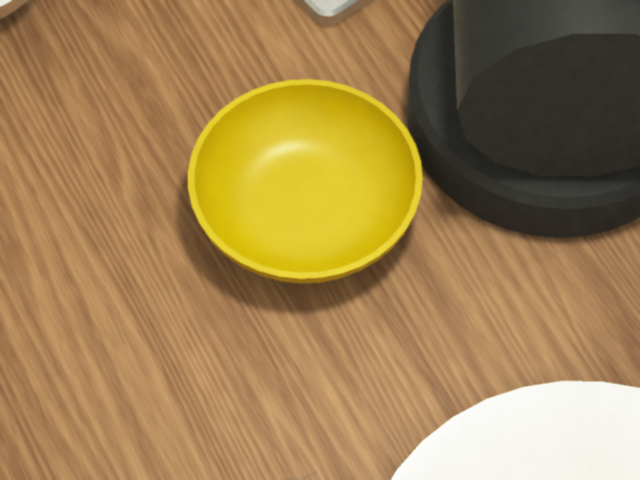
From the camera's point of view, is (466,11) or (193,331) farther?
(193,331)

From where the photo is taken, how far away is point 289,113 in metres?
0.740

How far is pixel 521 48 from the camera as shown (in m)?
0.609

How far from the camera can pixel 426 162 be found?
730 mm

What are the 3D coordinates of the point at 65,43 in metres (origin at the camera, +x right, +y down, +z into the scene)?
(-0.132, -0.102, 0.780)

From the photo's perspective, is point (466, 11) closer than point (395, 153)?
Yes

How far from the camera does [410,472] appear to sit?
64.8 cm

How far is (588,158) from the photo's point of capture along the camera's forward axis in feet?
2.230

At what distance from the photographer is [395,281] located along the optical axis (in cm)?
71.1

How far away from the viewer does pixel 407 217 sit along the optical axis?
0.693m

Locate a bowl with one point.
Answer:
(305,180)

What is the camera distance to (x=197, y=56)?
0.776 m

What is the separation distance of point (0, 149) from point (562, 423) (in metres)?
0.306

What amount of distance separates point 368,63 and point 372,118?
2.09 inches

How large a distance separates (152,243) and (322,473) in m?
0.142

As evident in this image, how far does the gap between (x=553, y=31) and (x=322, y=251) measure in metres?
0.169

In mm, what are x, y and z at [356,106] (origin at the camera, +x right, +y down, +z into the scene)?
(18, -65, 733)

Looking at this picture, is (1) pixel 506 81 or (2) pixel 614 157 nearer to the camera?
(1) pixel 506 81
